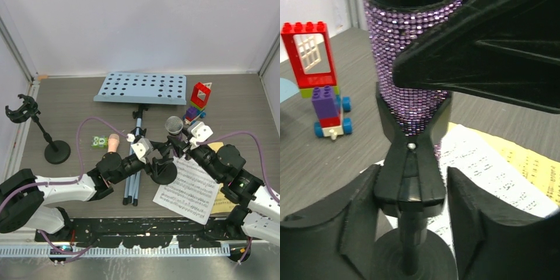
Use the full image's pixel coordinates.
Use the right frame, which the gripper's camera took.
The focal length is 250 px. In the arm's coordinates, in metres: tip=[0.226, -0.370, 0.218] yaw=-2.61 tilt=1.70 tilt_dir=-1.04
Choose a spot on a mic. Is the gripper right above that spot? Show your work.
Mic: pixel (412, 105)
Going straight down, the gripper lands at: (413, 171)
Error right in the image ≈ -0.001 m
Error up in the image ≈ 0.011 m
Image right, in the arm's axes = (cos(yaw), sin(yaw)) = (cos(-2.61), sin(-2.61)) = (-0.862, -0.507)
Image up, in the arm's axes = (-sin(yaw), cos(yaw)) = (0.507, -0.862)
Move = error right × image right + error up × image up = -0.001 × (-0.862, -0.507) + 0.011 × (0.507, -0.862) = (0.006, -0.009) m
Target = tip + move = (0.226, -0.370) + (0.006, -0.009) = (0.232, -0.379) m
Length of the move = √(0.006² + (-0.009)²) = 0.011 m
Lined up (within 0.02 m)? 0.011 < 0.02, so yes
